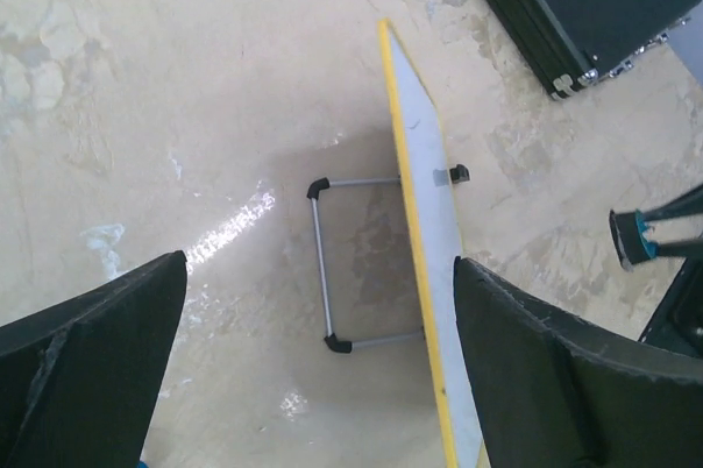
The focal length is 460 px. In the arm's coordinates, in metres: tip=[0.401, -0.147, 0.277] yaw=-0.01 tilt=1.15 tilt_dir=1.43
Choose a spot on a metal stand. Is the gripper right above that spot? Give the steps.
Metal stand: at (322, 266)
Going straight down, the gripper lands at: (243, 303)
Offset right in the picture ≈ 0.070 m
Offset up in the picture ≈ 0.035 m
Picture right, in the arm's axes = (cos(yaw), sin(yaw)) = (cos(-0.01), sin(-0.01)) = (1.000, -0.010)
Picture up, in the arm's axes = (-sin(yaw), cos(yaw)) = (0.010, 1.000)
Move = offset right * picture right + offset up * picture up = 0.070 * (1.000, -0.010) + 0.035 * (0.010, 1.000) = (0.070, 0.034) m
New position = tip + move = (0.401, -0.147) + (0.070, 0.034) = (0.471, -0.113) m
Length of the move = sqrt(0.070^2 + 0.034^2) = 0.078 m
Lined up (within 0.02 m)? 0.078 >= 0.02, so no
